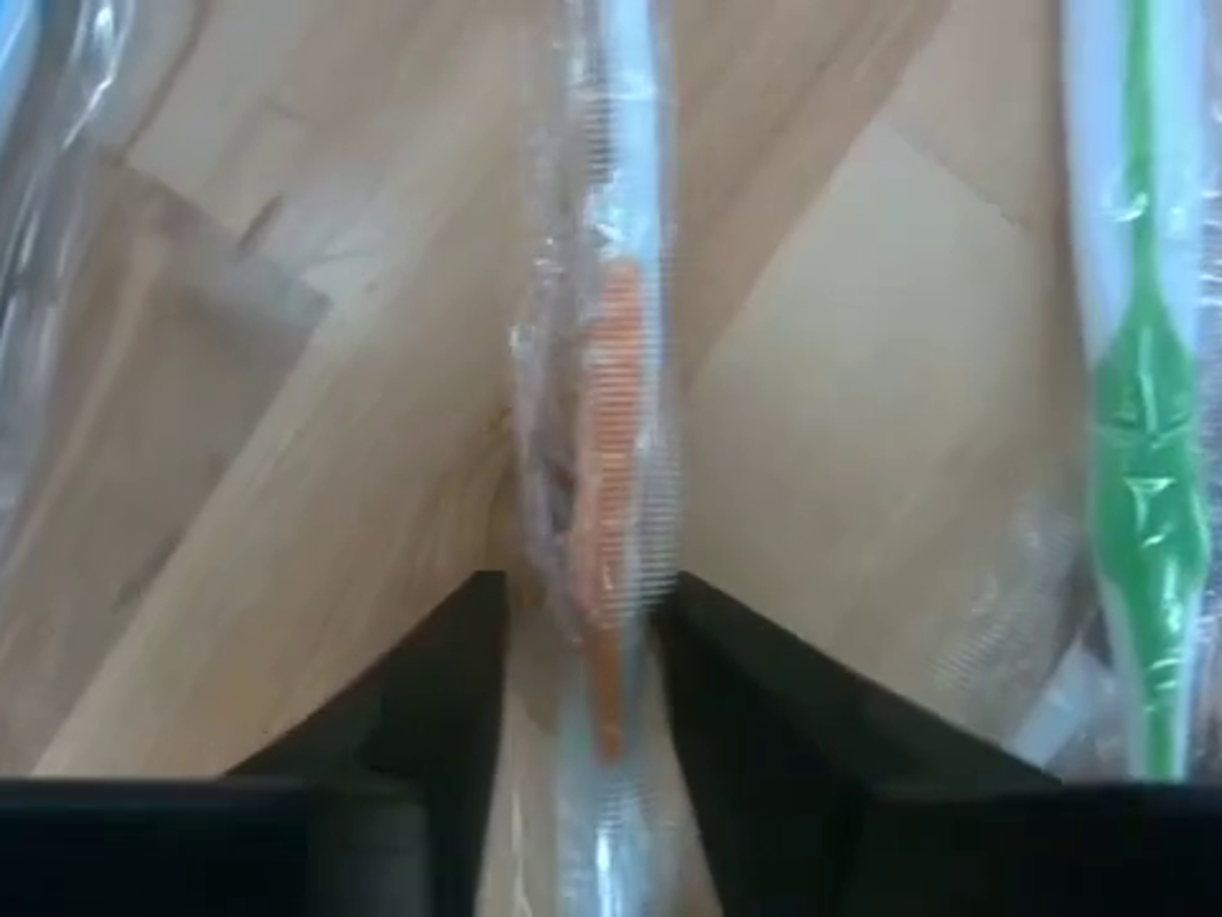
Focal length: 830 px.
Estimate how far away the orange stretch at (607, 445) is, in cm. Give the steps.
Real size ≈ 5.5 cm
Edges: (601, 755), (612, 263)
Size in pixels = √((612 - 601)² + (755 - 263)²) = 492 px
Distance from the camera = focal length × real size / size in pixels = 830 × 5.5 / 492 = 9.3 cm
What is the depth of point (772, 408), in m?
0.091
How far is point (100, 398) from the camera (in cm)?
9.0
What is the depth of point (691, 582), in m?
0.099
